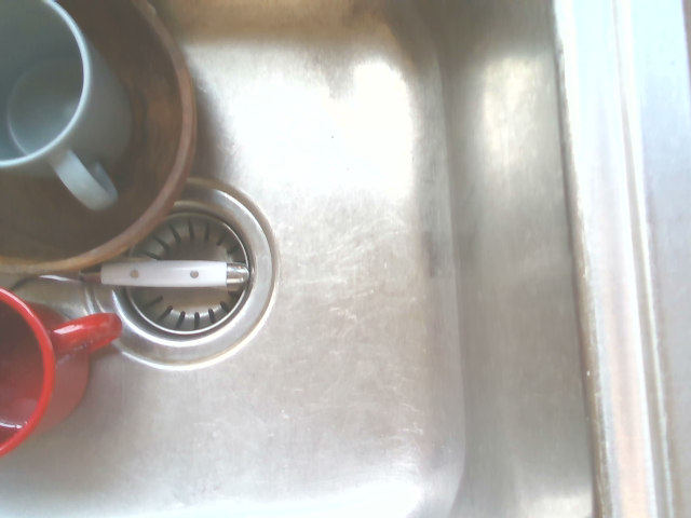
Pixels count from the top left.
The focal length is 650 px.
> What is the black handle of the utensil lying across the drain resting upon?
The handle is white, not black; it rests over the drain strainer.
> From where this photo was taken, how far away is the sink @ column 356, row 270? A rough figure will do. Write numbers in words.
thirty-five centimetres
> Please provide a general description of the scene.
The photo looks down into a stainless steel sink. On the left are a pale grey mug inside a brown wooden bowl, a red mug, and a white-handled utensil lying across the drain. The right side of the basin is empty.
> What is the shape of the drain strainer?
Round.
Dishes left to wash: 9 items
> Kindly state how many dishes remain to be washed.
There are 9 items left to wash.
